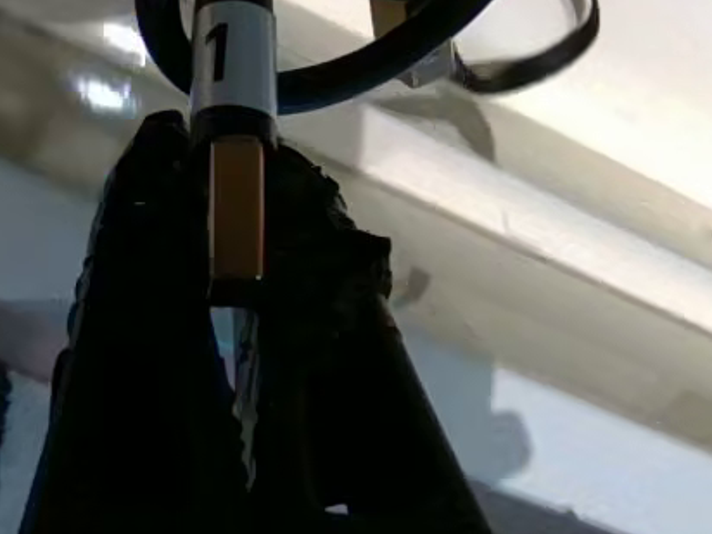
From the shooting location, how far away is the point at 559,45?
0.280 m

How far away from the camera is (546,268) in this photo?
0.749 ft

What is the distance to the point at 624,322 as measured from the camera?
227 mm

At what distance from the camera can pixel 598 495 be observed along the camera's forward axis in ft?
0.621

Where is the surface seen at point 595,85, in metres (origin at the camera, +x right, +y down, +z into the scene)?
(0.056, -0.045, 0.289)

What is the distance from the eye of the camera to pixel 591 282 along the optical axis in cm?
23.6

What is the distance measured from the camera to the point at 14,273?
0.143 metres

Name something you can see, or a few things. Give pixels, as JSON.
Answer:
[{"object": "cable", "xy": [230, 52]}]

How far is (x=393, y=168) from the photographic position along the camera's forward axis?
0.216m

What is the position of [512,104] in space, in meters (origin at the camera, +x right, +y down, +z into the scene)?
(0.037, -0.040, 0.286)

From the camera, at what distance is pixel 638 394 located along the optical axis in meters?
0.199
